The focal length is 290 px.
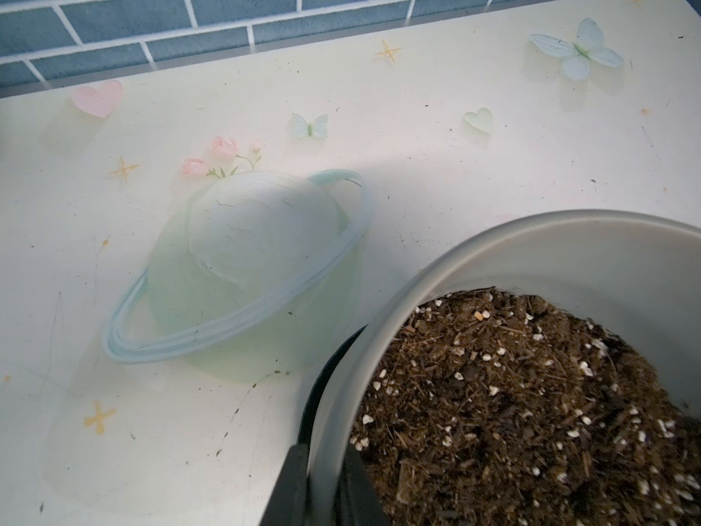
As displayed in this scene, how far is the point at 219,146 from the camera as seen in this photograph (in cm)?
30.4

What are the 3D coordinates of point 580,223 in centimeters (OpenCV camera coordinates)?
(7.6, -1.2, 10.8)

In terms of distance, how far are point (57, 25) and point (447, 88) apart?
16.65 inches

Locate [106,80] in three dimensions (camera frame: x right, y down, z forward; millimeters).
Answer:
(-271, -189, 312)

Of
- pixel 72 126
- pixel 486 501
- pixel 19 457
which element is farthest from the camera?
pixel 72 126

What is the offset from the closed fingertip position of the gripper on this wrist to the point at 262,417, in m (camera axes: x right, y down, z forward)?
(-0.062, 0.060, 0.132)

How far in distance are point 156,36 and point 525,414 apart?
0.468 meters

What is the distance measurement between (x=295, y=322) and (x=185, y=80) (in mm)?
287

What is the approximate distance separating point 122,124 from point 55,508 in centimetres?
32.5

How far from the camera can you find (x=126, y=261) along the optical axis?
0.249 meters

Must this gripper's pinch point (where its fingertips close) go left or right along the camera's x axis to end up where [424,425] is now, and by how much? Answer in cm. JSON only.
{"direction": "right", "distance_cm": 4.1}

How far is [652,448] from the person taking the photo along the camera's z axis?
0.450 ft

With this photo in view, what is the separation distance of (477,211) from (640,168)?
0.662ft

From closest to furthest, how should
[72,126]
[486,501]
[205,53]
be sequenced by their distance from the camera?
[486,501] < [72,126] < [205,53]

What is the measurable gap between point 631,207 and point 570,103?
5.23 inches

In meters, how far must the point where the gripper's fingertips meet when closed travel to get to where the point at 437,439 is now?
0.061

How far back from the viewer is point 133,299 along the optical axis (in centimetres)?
23.9

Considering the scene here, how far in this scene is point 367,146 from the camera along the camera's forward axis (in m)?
0.328

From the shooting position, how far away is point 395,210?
1.000 ft

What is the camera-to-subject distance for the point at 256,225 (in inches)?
10.95

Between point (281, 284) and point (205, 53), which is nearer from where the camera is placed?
point (281, 284)

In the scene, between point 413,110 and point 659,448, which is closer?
point 659,448

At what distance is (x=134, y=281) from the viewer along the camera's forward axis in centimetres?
24.4

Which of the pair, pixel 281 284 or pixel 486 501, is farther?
pixel 281 284

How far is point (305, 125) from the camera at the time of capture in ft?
1.073

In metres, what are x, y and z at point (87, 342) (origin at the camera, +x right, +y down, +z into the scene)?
(-0.221, 0.062, 0.222)

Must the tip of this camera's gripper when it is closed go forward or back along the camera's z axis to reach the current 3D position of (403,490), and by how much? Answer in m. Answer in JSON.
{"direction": "forward", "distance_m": 0.026}
